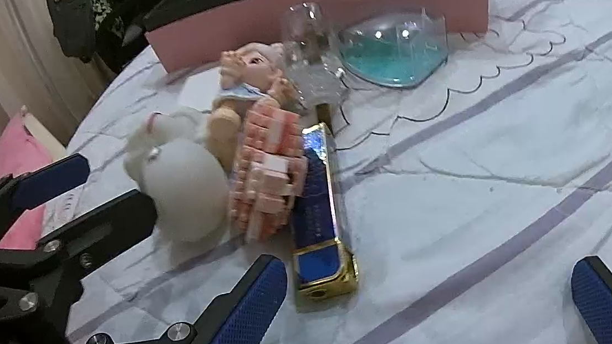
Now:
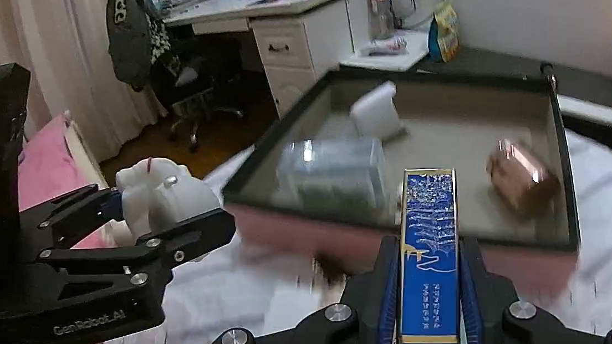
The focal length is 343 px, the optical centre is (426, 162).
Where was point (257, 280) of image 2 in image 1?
[174, 91]
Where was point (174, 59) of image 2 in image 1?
[117, 20]
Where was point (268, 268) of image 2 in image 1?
[185, 79]
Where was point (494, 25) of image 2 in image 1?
out of view
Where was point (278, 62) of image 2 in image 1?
out of view
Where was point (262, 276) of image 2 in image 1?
[179, 87]
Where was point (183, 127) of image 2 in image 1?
hidden
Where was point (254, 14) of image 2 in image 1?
out of view
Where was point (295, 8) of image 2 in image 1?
out of view
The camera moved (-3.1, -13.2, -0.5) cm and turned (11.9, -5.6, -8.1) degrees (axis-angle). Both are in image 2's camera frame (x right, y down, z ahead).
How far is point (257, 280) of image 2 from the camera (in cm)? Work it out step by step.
In image 1: (174, 91)
Lens distortion: too large to triangulate
Estimated depth ~ 24.7 cm
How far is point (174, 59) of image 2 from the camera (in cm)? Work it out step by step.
In image 1: (117, 20)
Lens distortion: too large to triangulate
Estimated depth ~ 140.0 cm
